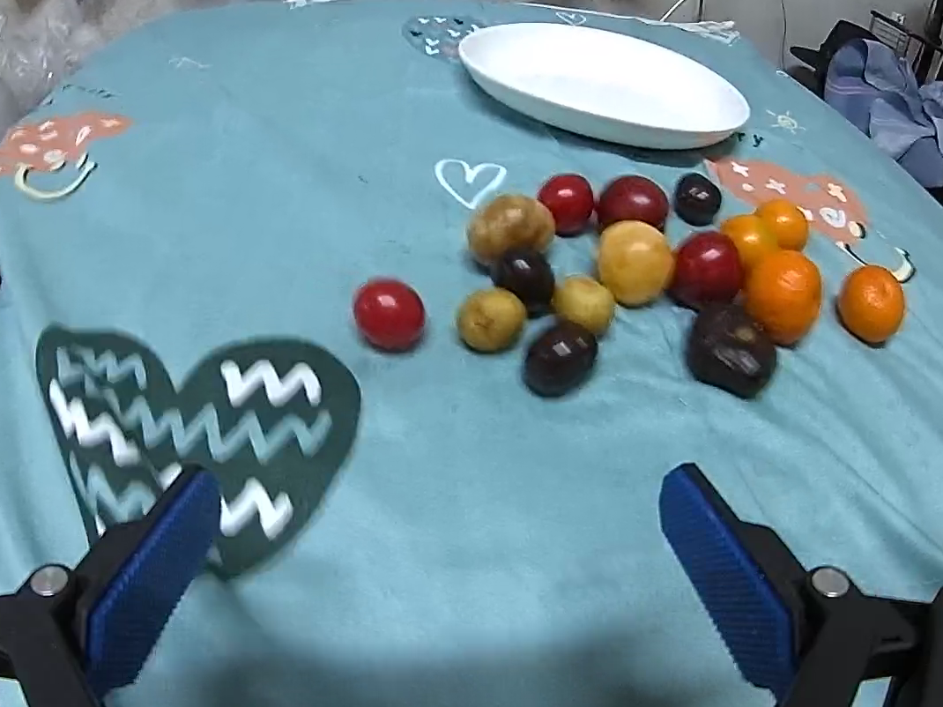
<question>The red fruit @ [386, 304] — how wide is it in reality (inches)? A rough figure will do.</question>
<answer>Roughly 1 inch.</answer>
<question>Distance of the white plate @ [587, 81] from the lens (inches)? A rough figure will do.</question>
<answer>Looks like 18 inches.</answer>
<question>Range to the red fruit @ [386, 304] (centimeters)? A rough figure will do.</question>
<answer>The depth is 22 centimeters.</answer>
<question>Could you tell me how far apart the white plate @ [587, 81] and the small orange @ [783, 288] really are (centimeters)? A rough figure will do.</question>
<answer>My estimate is 32 centimeters.</answer>
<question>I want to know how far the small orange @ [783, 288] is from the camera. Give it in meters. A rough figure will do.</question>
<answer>It's roughly 0.22 meters from the lens.</answer>
